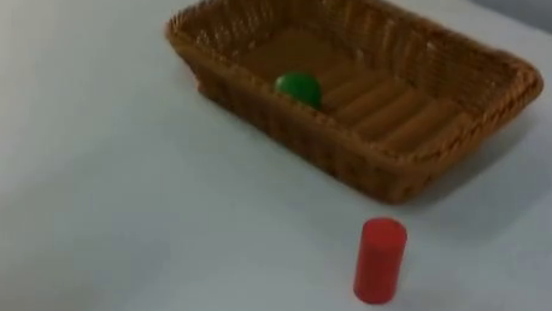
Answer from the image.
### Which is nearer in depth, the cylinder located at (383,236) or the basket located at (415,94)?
The cylinder

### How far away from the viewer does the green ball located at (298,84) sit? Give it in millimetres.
Approx. 625 millimetres

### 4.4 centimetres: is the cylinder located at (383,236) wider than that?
No

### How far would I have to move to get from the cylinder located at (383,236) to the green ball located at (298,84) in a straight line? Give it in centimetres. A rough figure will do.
Approx. 20 centimetres

